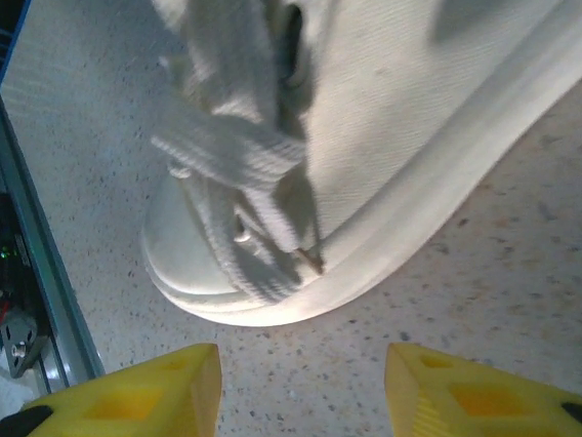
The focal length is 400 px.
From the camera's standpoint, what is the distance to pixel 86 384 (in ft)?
0.235

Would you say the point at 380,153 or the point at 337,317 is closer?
the point at 380,153

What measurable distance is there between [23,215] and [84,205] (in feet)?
0.422

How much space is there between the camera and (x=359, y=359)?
164 mm

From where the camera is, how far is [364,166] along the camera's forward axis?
0.117 m

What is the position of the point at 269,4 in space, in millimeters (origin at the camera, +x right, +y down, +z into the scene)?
(-5, -49, 91)

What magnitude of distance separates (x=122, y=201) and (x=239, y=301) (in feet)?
0.585

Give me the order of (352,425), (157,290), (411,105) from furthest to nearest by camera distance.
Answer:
(157,290)
(352,425)
(411,105)

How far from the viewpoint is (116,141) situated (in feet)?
1.009

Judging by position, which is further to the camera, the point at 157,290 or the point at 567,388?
the point at 157,290

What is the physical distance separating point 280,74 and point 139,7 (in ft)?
0.881

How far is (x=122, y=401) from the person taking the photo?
0.073 m

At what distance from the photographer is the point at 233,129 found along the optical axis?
0.095 m

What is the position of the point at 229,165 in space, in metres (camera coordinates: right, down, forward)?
(-0.015, -0.013, 0.096)

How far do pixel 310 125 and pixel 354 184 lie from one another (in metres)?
0.023

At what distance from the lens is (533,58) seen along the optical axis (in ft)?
0.335

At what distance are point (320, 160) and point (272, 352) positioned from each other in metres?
0.112

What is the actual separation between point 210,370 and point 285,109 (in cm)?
6.5

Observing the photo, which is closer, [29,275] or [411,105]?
[411,105]

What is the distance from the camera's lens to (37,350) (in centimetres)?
35.1

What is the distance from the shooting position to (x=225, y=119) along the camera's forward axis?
9.6 cm

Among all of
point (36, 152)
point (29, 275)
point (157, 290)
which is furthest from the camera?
point (36, 152)

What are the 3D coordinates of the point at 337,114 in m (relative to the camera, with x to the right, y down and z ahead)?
(0.012, -0.028, 0.107)
